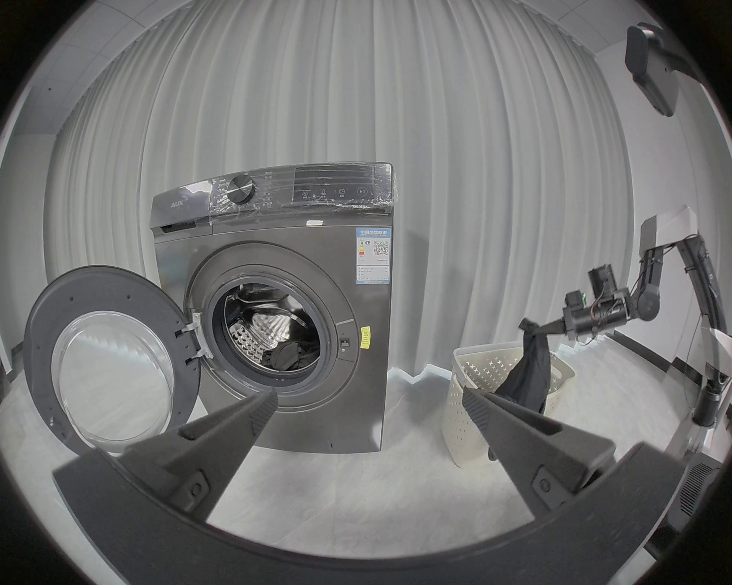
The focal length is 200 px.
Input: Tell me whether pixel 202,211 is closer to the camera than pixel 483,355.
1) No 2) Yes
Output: 2
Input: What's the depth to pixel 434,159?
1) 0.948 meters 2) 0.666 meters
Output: 2
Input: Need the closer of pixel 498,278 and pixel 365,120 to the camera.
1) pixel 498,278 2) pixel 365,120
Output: 2
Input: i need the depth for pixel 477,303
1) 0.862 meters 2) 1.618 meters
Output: 1
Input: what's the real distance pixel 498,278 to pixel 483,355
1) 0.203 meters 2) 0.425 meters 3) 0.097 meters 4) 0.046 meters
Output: 2
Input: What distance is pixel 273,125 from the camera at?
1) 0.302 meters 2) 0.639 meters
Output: 2
